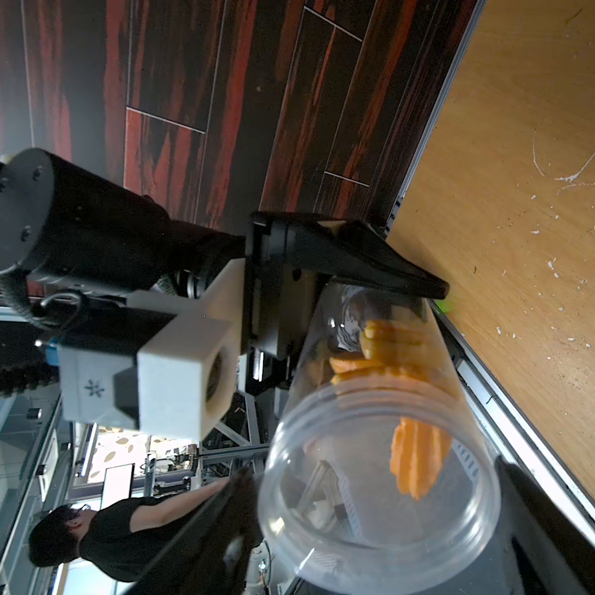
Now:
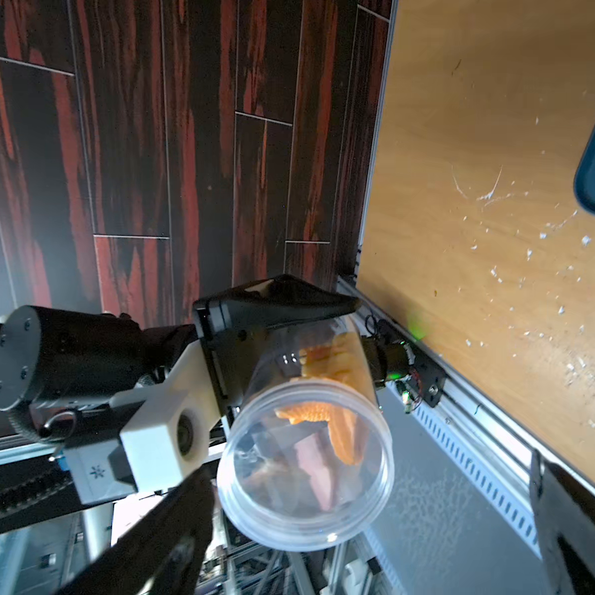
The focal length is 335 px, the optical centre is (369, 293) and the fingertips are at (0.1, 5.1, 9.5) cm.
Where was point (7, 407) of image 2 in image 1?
out of view
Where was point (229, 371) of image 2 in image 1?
[270, 311]
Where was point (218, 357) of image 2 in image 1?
[261, 288]
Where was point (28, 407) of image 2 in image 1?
[26, 277]
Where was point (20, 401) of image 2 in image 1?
[17, 268]
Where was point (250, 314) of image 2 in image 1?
[317, 253]
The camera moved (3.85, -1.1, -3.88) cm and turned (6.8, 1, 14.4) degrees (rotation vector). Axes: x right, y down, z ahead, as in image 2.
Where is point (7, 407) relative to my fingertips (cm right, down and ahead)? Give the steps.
In image 1: out of view, so can't triangulate
Depth ≈ 17.8 cm
Right of the camera ≈ -19.3 cm
Down from the camera ≈ 5.6 cm
From the fingertips = (right, down, depth) − fingertips = (-19.3, 5.6, 17.8) − (0.1, 5.1, 9.5) = (-19.4, 0.5, 8.3) cm
Between the fingers? no
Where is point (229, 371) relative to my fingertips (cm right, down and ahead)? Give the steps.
In image 1: (270, 311)
Lens distortion: small
Corrected for the turn = (270, 311) rotated by (-6.8, -1, -14.4) degrees = (275, 377)
Parallax in x = 275 − 229 = 46 px
Pixels from centre = 275 − 369 = -94 px
Depth = (focal length × move right − pixels from centre × move ahead) / parallax = (335 × 3.85 − (-94) × (-3.88)) / 46 = (1289.75 − 364.72) / 46 = 925.03 / 46 = 20.1 cm
Right of the camera ≈ -8.4 cm
Down from the camera ≈ 4.4 cm
From the fingertips = (right, down, depth) − fingertips = (-8.4, 4.4, 20.1) − (0.1, 5.1, 9.5) = (-8.5, -0.7, 10.6) cm
Between the fingers? no
